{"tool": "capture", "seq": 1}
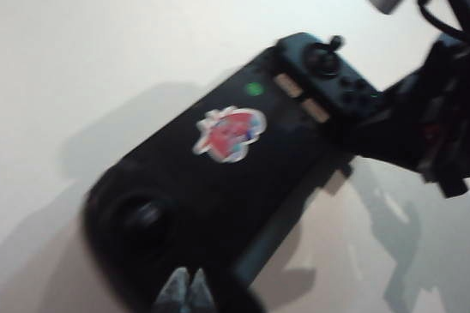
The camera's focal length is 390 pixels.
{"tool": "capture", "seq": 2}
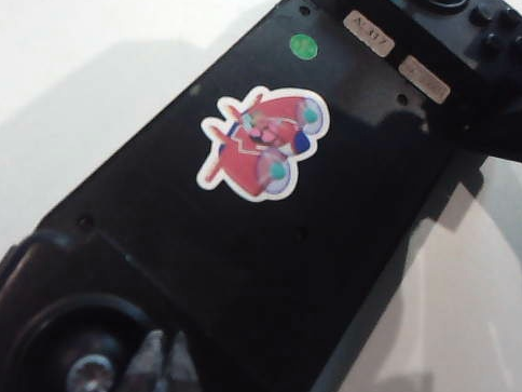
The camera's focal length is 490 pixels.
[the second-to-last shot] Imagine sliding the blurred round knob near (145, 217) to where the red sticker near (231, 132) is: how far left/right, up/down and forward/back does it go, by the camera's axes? right by 41 mm / up by 40 mm / forward by 53 mm
